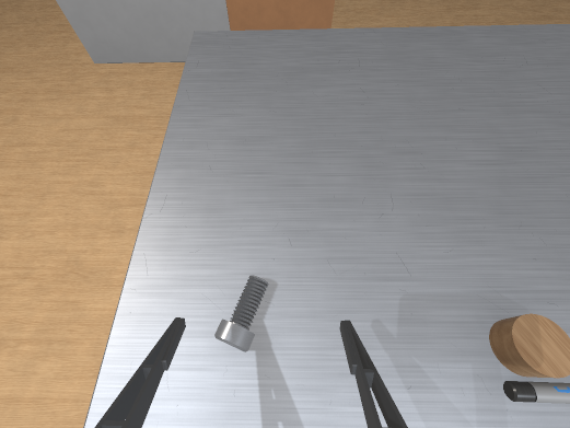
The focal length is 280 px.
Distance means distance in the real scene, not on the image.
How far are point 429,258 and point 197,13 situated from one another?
4.697ft

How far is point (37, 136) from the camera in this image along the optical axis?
1.14 m

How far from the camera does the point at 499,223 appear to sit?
0.24 metres

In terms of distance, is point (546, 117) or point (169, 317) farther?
point (546, 117)

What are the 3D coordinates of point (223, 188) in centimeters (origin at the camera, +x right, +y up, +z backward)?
(-5.9, 2.4, -25.8)

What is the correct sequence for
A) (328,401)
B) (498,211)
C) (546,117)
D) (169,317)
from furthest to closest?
(546,117) → (498,211) → (169,317) → (328,401)

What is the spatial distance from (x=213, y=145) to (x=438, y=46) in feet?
1.06

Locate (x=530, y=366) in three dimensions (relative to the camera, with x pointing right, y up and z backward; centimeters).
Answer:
(14.5, -9.0, -17.4)

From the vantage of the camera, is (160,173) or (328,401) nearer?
(328,401)

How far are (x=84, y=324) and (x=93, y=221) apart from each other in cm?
34.6

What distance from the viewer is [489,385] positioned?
0.19 meters

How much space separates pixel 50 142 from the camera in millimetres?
1124

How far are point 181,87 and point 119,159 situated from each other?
933 millimetres

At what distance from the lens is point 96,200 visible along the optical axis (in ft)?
3.25

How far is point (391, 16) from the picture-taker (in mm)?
1605

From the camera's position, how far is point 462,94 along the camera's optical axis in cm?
32.4

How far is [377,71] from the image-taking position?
343 mm
